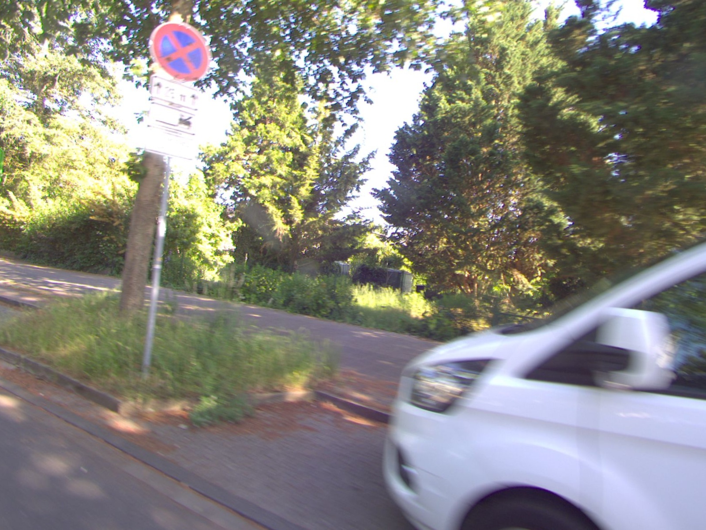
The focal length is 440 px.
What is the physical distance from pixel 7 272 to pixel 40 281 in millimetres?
2368

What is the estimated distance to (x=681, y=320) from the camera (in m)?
1.71

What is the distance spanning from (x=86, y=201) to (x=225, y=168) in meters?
7.24

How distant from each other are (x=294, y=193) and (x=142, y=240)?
49.4 feet

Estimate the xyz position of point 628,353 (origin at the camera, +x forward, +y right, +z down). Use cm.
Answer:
(164, 105, 32)

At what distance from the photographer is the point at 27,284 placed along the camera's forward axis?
11103mm

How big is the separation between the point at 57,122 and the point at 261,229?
10.8 m

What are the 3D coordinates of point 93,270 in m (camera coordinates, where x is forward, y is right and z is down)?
(16.07, -9.51, 0.22)

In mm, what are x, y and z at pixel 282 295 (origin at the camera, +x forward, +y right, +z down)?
(12666, -2049, 852)

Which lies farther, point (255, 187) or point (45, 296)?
point (255, 187)

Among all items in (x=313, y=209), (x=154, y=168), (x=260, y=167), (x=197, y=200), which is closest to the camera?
(x=154, y=168)

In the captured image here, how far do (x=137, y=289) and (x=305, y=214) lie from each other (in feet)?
45.6

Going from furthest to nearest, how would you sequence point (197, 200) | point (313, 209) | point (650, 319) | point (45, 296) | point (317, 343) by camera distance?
point (313, 209)
point (197, 200)
point (45, 296)
point (317, 343)
point (650, 319)

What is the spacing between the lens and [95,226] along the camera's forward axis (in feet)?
51.5

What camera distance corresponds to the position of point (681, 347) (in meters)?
1.68

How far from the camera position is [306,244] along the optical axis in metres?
20.0

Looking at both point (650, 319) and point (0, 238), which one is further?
point (0, 238)

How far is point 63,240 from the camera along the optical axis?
55.6 feet

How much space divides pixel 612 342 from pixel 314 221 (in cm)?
1722

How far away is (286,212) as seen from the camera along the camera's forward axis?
21426 mm

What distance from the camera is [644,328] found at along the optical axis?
1.65 meters

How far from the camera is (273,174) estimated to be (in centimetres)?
2176

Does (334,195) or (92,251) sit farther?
(334,195)
